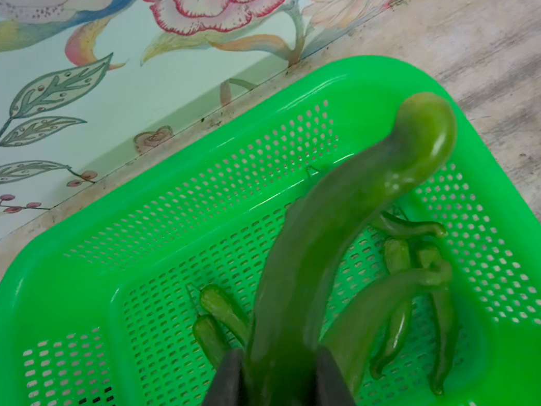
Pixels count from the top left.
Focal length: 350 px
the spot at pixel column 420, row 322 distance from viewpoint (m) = 0.287
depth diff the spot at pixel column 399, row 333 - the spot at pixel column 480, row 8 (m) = -0.045
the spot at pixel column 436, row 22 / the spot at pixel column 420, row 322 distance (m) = 0.260
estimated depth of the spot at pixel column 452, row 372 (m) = 0.276
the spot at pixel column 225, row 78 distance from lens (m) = 0.329
